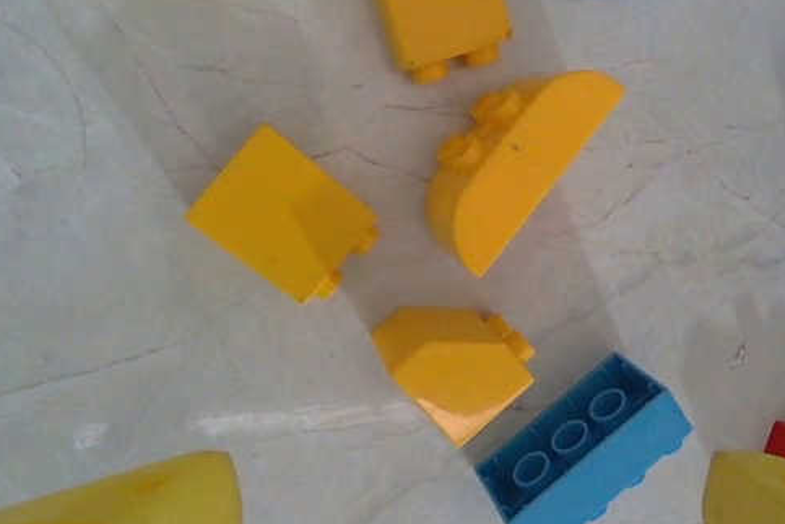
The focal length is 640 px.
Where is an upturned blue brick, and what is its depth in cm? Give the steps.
Position in the image: (585, 453)
Edge pixels: (504, 520), (663, 387)
Size in the image = √((663 - 504)² + (520 - 387)²) = 207 px
Physical size ≈ 6.3 cm
Distance from the camera = focal length · physical size / size in the image = 640 · 6.3 / 207 = 19.5 cm
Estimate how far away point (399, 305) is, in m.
0.20
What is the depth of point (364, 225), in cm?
17.2
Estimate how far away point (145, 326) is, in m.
0.17
